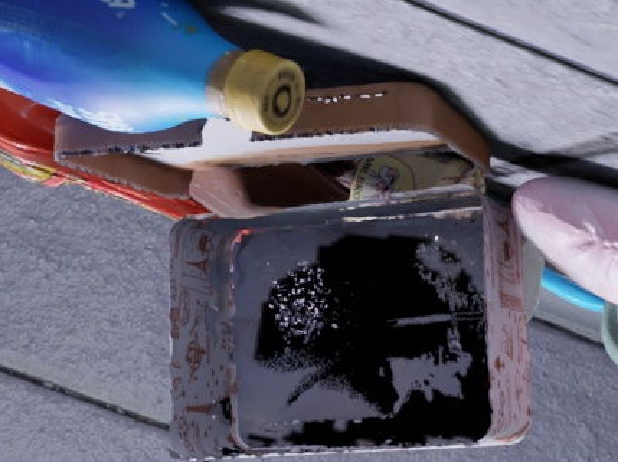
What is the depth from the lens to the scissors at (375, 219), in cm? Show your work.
Edges: (260, 227), (515, 227)
Actual size across the line of sight ≈ 16.2 cm
Apparent size = 515 - 260 = 255 px
Focal length ≈ 1320 px
Depth = focal length · actual size / apparent size = 1320 · 16.2 / 255 = 83.9 cm
